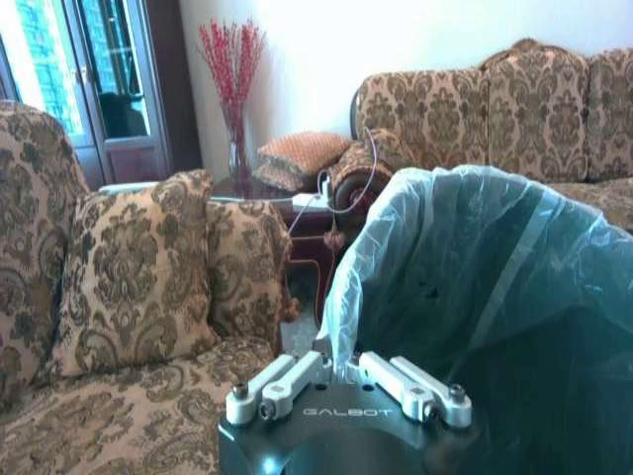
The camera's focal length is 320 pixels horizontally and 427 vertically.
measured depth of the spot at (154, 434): 0.618 metres
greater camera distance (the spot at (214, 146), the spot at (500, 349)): the spot at (214, 146)
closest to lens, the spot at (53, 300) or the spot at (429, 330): the spot at (429, 330)
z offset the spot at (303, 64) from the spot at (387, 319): 1.848 metres
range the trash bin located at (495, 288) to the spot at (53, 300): 1.045 metres
